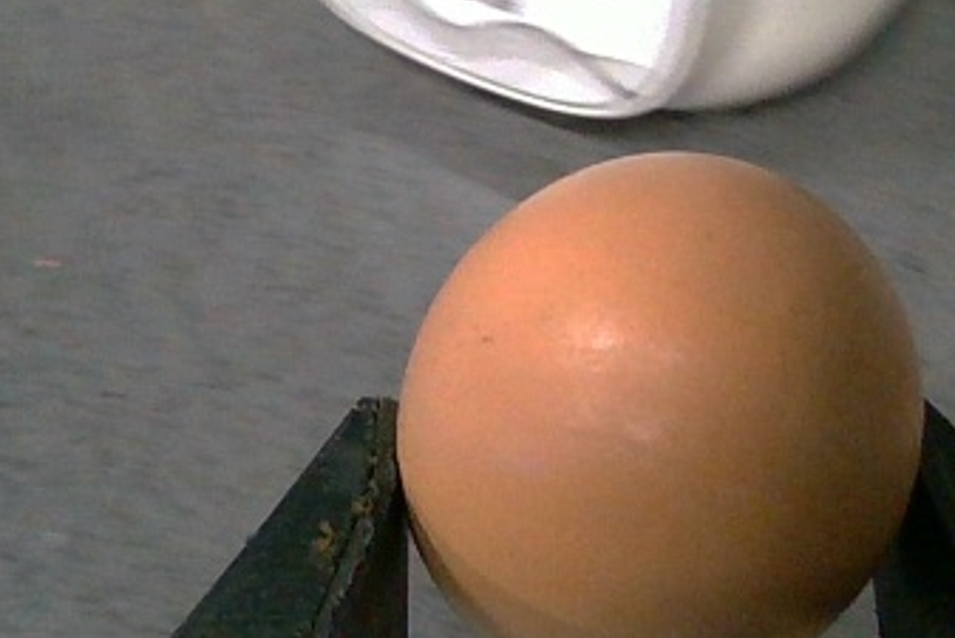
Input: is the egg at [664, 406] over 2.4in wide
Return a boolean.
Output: false
